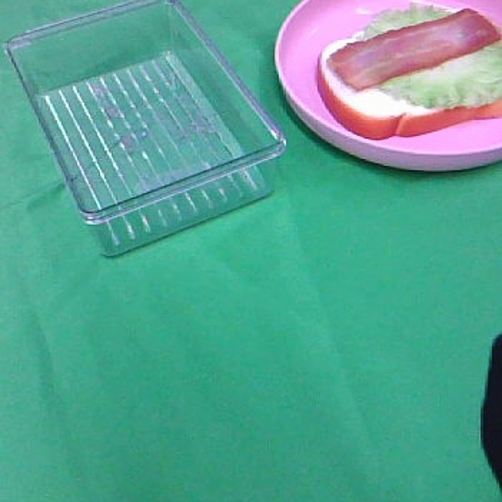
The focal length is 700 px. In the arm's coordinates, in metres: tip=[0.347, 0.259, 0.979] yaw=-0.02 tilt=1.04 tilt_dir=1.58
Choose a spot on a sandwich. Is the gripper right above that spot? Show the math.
Sandwich: at (431, 69)
Where the gripper would land: below the picture
Gap right in the picture ≈ 0.142 m
Gap up in the picture ≈ 0.339 m
Picture right, in the arm's axes = (cos(yaw), sin(yaw)) = (cos(-0.02), sin(-0.02)) = (1.000, -0.020)
Picture up, in the arm's axes = (-sin(yaw), cos(yaw)) = (0.020, 1.000)
Move = gap right × picture right + gap up × picture up = 0.142 × (1.000, -0.020) + 0.339 × (0.020, 1.000) = (0.149, 0.336) m
New position = tip + move = (0.347, 0.259) + (0.149, 0.336) = (0.496, 0.595) m
Distance to move = √(0.149² + 0.336²) = 0.368 m
Lined up (within 0.02 m)? 0.368 ≥ 0.02, so no
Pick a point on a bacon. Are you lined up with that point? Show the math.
Bacon: at (376, 59)
Where the gripper would land: below the picture
Gap right in the picture ≈ 0.104 m
Gap up in the picture ≈ 0.346 m
Picture right, in the arm's axes = (cos(yaw), sin(yaw)) = (cos(-0.02), sin(-0.02)) = (1.000, -0.020)
Picture up, in the arm's axes = (-sin(yaw), cos(yaw)) = (0.020, 1.000)
Move = gap right × picture right + gap up × picture up = 0.104 × (1.000, -0.020) + 0.346 × (0.020, 1.000) = (0.111, 0.344) m
New position = tip + move = (0.347, 0.259) + (0.111, 0.344) = (0.458, 0.603) m
Distance to move = √(0.111² + 0.344²) = 0.361 m
Lined up (within 0.02 m)? 0.361 ≥ 0.02, so no
